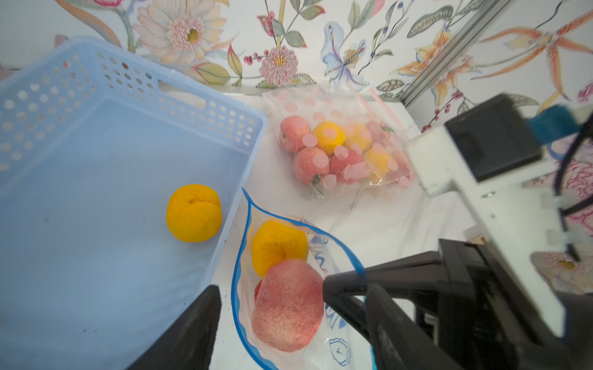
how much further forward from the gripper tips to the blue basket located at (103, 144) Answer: 21.3 centimetres
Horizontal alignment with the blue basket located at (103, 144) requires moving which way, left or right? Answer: Left
